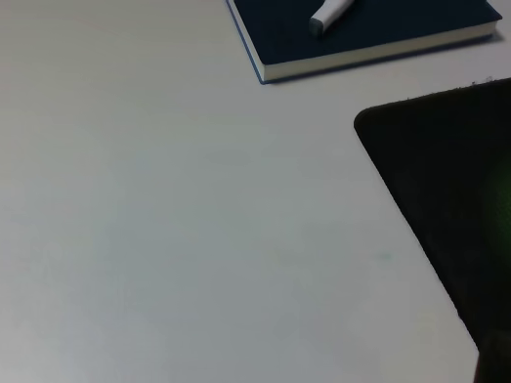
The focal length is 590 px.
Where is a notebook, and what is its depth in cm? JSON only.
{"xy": [374, 34], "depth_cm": 50.7}
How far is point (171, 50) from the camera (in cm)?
52.7
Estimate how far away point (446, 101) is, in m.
0.482
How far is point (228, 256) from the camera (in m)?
0.415
